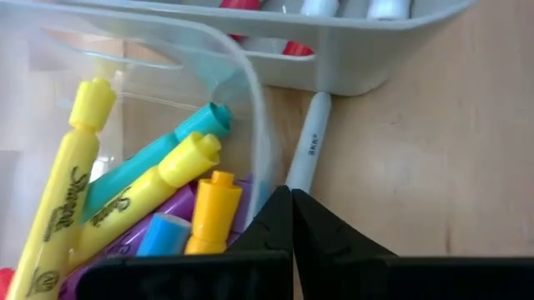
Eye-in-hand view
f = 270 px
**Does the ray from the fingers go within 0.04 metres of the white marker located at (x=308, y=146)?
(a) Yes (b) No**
a

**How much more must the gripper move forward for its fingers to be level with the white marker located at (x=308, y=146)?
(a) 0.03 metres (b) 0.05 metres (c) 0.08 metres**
a

